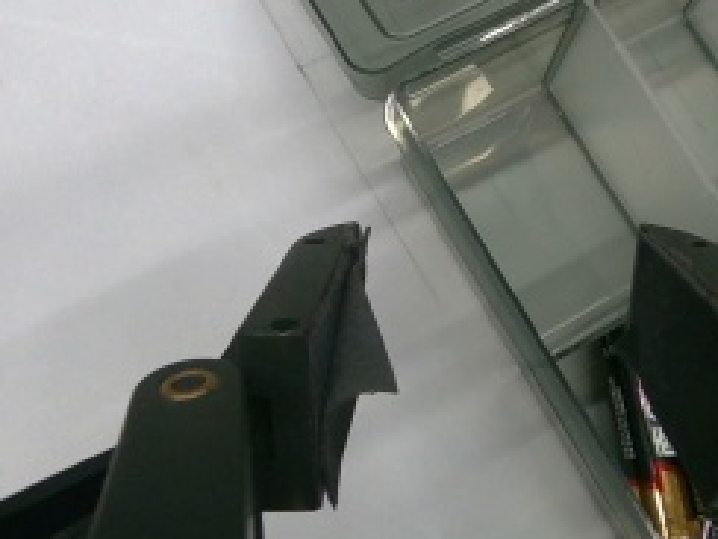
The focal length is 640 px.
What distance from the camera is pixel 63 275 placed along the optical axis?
0.558ft

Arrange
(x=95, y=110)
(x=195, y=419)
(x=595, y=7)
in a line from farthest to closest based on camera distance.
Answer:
(x=95, y=110)
(x=595, y=7)
(x=195, y=419)

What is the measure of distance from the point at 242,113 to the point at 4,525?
12.9 cm

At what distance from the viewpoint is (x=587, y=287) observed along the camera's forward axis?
6.37 inches

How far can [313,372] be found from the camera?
0.08m

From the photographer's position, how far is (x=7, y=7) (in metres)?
0.18

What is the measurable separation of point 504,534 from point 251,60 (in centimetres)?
14.0

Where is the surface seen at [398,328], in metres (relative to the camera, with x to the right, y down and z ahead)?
(0.011, 0.015, 0.163)

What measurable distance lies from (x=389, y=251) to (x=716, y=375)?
10.2 cm

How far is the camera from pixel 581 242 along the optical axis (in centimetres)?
16.4

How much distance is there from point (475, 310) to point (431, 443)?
35 millimetres

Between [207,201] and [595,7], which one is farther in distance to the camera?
[207,201]

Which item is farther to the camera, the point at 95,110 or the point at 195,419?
the point at 95,110

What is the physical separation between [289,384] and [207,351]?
0.10 meters

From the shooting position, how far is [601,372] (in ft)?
0.51

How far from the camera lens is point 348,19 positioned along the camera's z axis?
0.522ft

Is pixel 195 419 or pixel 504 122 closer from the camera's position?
pixel 195 419

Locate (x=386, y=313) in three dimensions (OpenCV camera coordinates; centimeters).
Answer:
(0.8, 1.1, 16.4)

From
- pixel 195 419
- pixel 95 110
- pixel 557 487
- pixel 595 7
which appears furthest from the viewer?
pixel 95 110

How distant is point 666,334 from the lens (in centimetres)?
8.6

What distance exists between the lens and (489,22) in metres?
0.14

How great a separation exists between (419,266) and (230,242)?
49mm

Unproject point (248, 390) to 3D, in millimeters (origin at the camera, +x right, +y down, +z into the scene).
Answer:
(-12, 14, 75)
